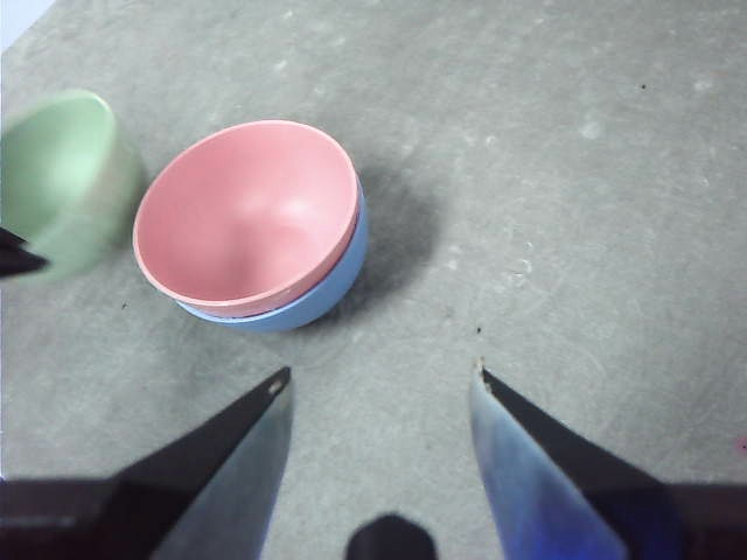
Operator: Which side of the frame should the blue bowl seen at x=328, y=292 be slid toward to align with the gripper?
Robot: right
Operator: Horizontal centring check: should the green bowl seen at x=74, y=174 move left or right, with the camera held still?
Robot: right
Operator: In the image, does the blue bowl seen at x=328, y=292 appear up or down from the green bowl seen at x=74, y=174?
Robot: down
